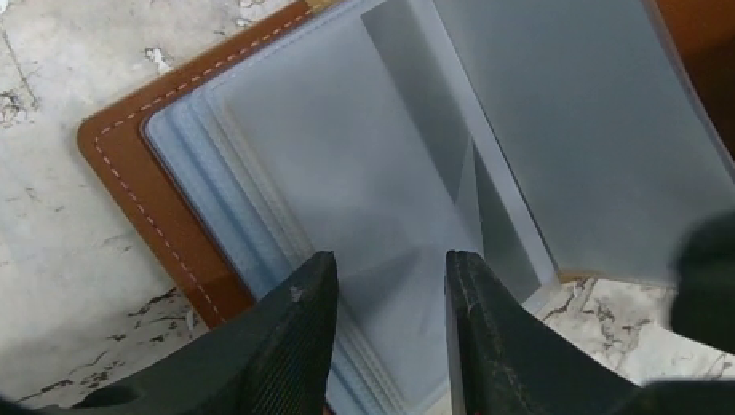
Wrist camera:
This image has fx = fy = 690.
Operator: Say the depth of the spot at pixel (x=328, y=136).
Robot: Approx. 15.1 cm.
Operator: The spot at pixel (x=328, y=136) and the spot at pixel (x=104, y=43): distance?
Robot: Approx. 4.9 cm.
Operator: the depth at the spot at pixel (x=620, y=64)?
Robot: Approx. 12.1 cm.
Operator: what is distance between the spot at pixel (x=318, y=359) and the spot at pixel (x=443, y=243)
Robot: Approx. 5.4 cm.
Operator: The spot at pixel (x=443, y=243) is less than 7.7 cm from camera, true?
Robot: No.
